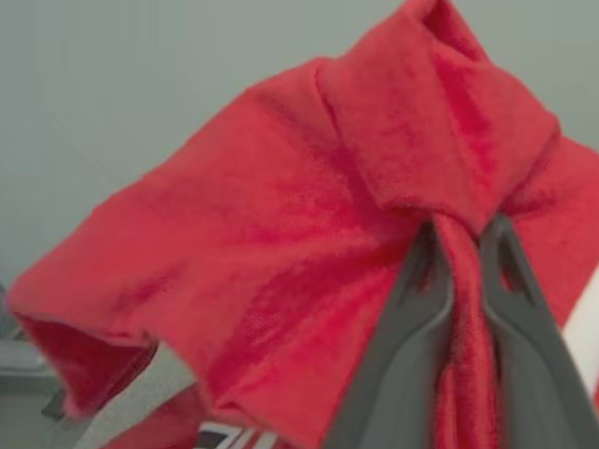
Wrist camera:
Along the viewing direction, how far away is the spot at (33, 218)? 76.2 cm
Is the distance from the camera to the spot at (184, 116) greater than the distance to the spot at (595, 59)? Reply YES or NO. YES
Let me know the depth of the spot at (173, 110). 60.8 cm
